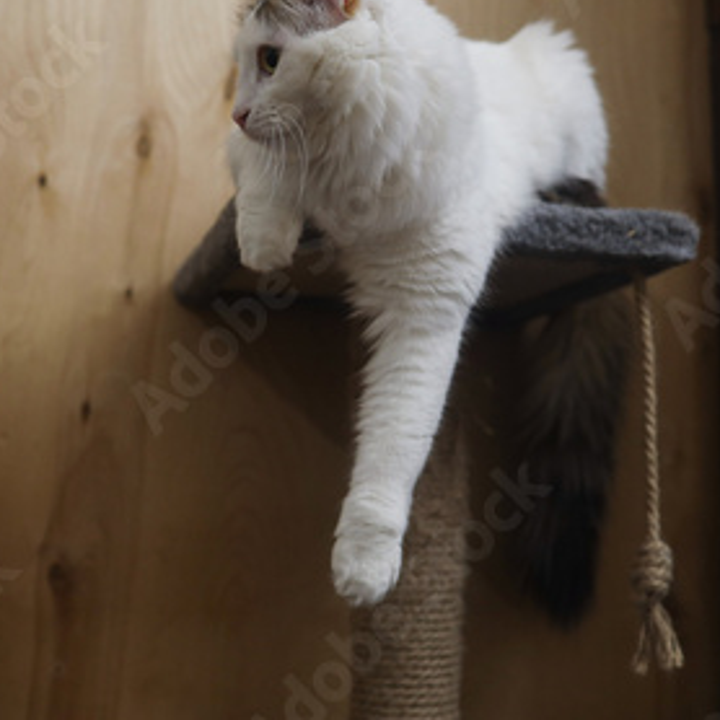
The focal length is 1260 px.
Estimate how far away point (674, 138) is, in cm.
122.4
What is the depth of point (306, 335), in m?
1.10
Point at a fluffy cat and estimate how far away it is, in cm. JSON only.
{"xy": [426, 236], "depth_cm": 84.2}
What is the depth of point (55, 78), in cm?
109.3
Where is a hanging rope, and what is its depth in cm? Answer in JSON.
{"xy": [656, 547], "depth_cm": 87.2}
